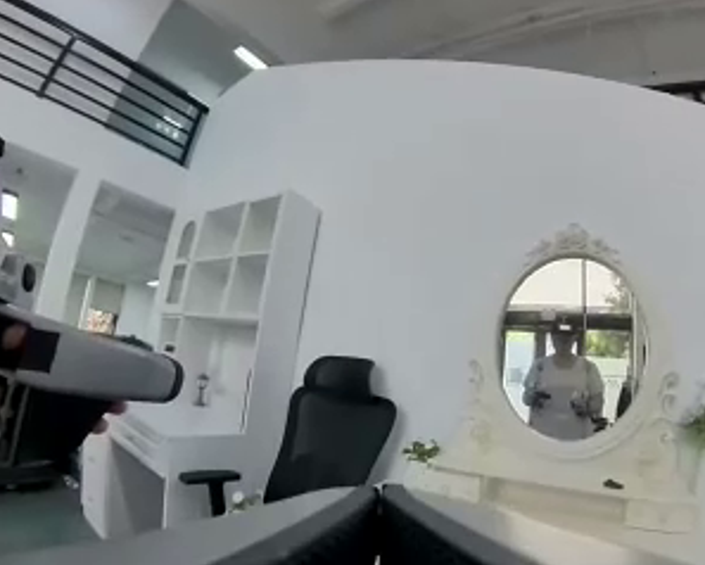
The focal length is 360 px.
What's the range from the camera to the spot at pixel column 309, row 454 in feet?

Somewhere near 4.2 ft.

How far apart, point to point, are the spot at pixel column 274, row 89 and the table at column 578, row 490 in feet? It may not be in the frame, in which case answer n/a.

Approximately 10.5 ft.

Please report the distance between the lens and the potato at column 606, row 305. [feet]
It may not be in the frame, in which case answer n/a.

n/a

